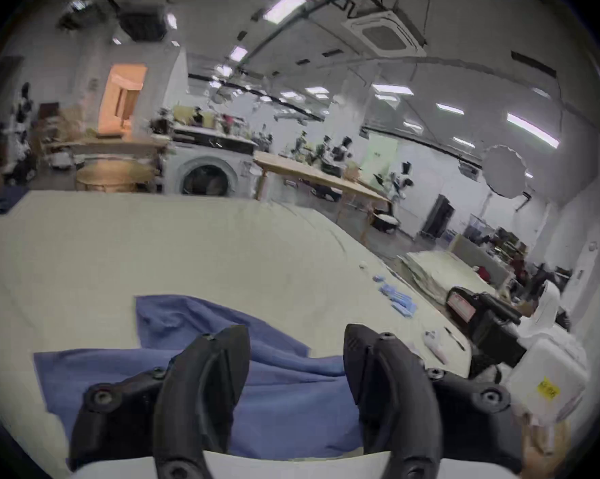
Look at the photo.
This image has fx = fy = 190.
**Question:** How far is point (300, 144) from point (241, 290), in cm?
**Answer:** It's about 656.4 cm.

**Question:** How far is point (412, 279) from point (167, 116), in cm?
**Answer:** It's about 314.1 cm.

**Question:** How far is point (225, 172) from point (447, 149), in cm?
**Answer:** It's about 767.4 cm.

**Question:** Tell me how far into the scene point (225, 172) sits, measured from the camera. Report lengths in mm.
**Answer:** That's 1187 mm.

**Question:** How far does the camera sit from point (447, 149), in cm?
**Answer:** The camera is 523.6 cm from point (447, 149).

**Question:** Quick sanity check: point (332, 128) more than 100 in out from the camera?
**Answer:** Yes

